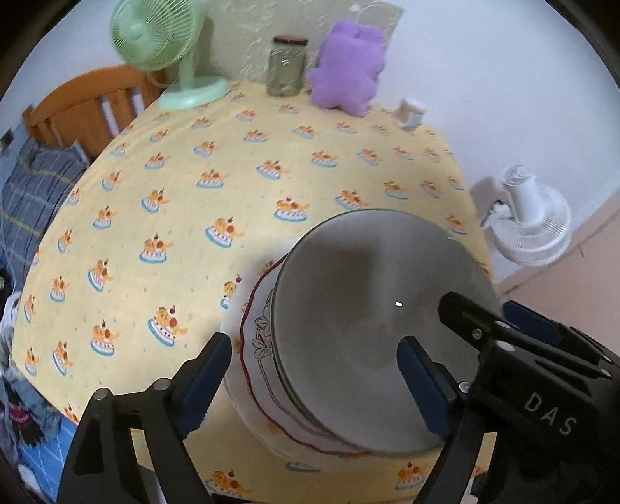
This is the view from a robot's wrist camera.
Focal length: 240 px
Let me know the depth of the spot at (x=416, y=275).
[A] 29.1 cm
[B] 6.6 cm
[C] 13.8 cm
C
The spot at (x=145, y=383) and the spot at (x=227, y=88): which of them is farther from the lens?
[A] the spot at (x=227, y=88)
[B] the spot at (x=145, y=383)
A
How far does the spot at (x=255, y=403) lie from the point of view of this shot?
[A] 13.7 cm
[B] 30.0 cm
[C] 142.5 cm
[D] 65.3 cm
A
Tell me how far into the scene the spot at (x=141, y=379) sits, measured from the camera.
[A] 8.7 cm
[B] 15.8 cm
B
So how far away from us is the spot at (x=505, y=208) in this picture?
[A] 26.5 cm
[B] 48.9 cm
B
